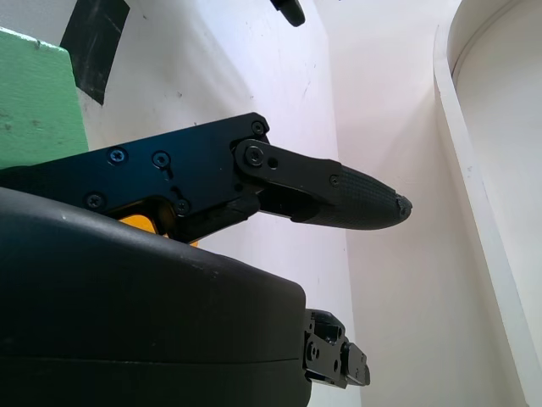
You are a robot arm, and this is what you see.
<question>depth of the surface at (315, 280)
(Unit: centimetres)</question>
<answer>48.0cm</answer>
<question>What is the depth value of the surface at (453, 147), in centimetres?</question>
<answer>73.0cm</answer>
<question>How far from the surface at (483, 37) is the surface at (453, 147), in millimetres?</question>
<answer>467mm</answer>
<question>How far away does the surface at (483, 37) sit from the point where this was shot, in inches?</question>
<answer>37.5in</answer>
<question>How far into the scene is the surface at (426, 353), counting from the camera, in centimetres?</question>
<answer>71.6cm</answer>
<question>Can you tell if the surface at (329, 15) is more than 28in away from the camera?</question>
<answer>yes</answer>
